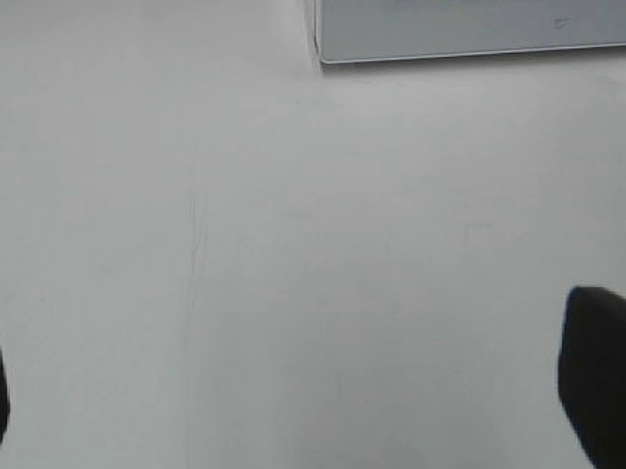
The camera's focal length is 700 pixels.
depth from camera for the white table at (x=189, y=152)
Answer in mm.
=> 492 mm.
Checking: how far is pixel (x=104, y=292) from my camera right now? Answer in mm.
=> 424 mm.
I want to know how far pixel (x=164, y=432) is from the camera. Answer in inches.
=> 14.6 in.
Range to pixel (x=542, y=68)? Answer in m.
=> 0.531 m.
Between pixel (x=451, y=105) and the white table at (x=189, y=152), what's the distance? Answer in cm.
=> 19.3 cm.
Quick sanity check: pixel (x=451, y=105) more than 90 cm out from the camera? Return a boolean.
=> False
